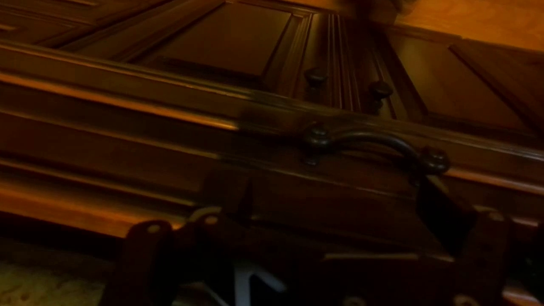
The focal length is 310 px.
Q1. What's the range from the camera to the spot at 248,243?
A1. Approximately 9.4 cm.

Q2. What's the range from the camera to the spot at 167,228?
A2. Approximately 10.7 cm.

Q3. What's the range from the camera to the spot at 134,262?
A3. Approximately 9.1 cm.

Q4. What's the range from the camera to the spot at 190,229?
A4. Approximately 11.5 cm.

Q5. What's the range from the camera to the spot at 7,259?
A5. Approximately 13.6 cm.

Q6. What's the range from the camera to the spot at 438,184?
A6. Approximately 14.5 cm.

